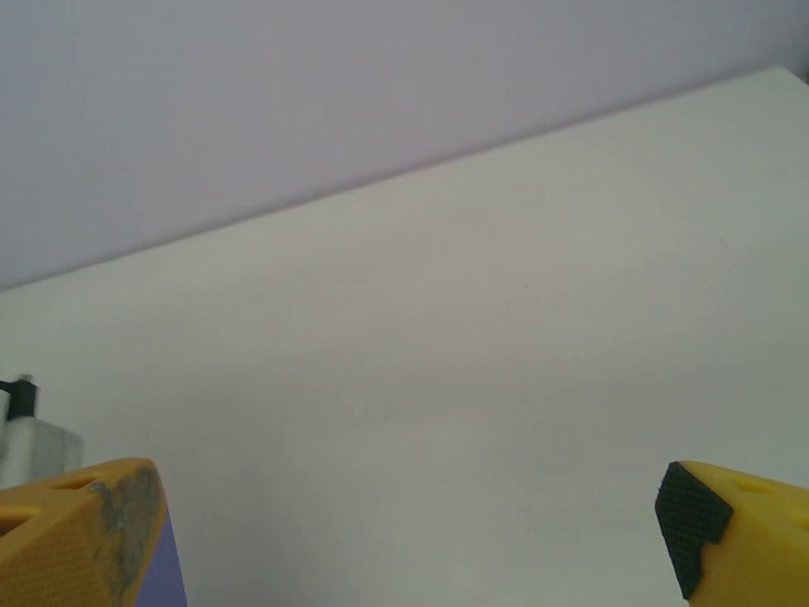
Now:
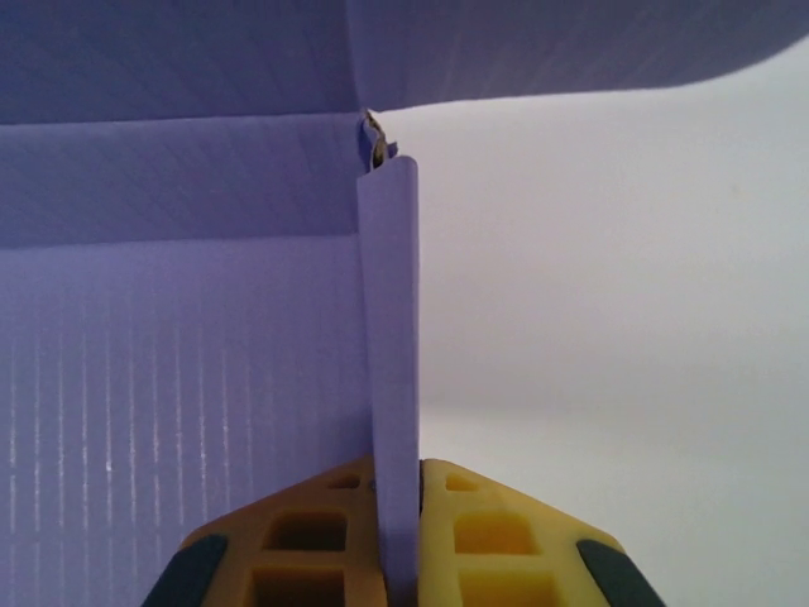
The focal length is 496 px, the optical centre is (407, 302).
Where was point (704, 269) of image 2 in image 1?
[507, 350]
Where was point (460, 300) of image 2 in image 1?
[337, 403]
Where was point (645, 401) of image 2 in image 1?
[463, 454]
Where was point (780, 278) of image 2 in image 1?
[559, 346]
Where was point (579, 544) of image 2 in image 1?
on the gripper
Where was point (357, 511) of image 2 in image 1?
on the gripper
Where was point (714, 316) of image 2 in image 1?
[513, 382]
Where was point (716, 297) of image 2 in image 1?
[515, 368]
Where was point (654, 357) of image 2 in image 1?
[470, 420]
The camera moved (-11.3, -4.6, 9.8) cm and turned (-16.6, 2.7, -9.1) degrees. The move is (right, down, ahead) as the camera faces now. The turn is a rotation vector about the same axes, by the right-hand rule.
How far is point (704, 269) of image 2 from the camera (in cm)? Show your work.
Same point in image 1: (507, 350)
Lens distortion: small
With the camera's turn undone = (507, 350) rotated by (16.6, -2.7, 9.1) degrees = (486, 219)
Parallax in x = 486 − 704 = -218 px
Pixels from centre = 486 − 407 = 79 px
Depth = (focal length × move right − pixels from centre × move ahead) / parallax = (496 × (-11.3) − 79 × 9.8) / (-218) = (-5604.8 − 774.2) / (-218) = -6379 / (-218) = 29.3 cm
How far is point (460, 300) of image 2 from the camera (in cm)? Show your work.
Same point in image 1: (337, 403)
Lens distortion: small
With the camera's turn undone = (337, 403) rotated by (16.6, -2.7, 9.1) degrees = (310, 244)
Parallax in x = 310 − 460 = -150 px
Pixels from centre = 310 − 407 = -97 px
Depth = (focal length × move right − pixels from centre × move ahead) / parallax = (496 × (-11.3) − (-97) × 9.8) / (-150) = (-5604.8 − (-950.6)) / (-150) = -4654.2 / (-150) = 31.0 cm
